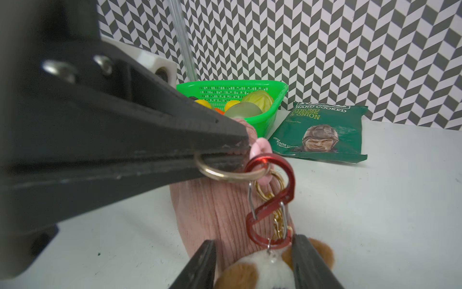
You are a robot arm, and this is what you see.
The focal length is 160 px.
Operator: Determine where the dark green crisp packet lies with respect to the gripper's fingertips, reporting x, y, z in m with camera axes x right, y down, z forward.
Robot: 0.156, -0.084, 0.240
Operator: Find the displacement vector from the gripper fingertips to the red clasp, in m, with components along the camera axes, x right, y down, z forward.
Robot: 0.018, -0.028, -0.011
